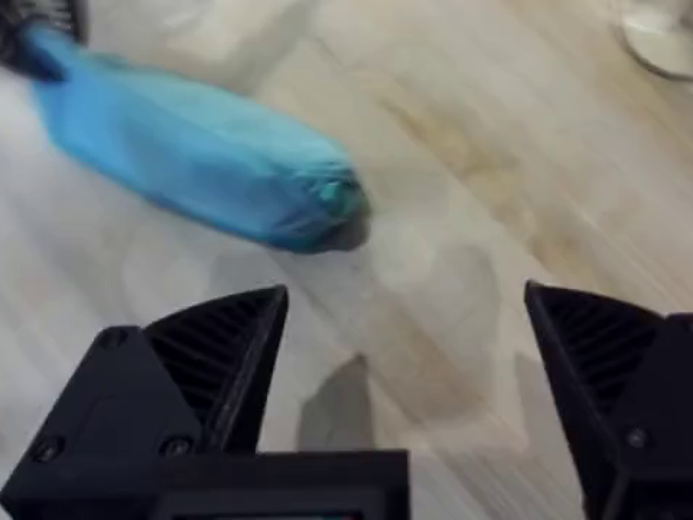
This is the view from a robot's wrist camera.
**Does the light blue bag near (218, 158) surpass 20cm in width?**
No.

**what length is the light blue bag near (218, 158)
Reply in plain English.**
around 20.9cm

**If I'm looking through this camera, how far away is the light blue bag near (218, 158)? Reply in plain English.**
Looks like 29.0cm.

